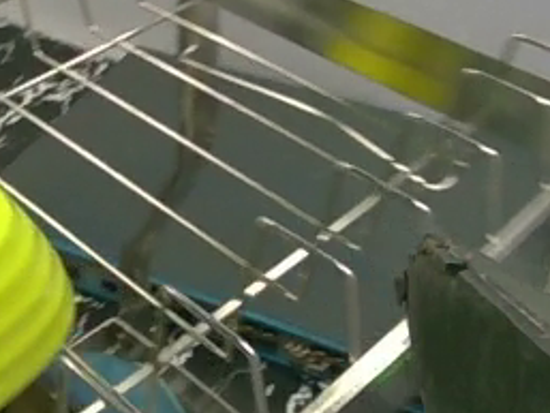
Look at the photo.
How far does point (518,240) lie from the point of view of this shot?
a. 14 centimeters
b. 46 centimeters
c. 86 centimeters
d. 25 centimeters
d

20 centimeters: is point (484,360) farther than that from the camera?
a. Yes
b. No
b

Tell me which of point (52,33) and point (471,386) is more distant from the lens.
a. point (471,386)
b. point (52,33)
b

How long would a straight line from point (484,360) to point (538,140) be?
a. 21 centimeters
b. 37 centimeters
a

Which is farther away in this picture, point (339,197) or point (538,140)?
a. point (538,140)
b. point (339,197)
b

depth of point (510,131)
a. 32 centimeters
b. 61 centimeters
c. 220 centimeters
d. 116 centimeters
a

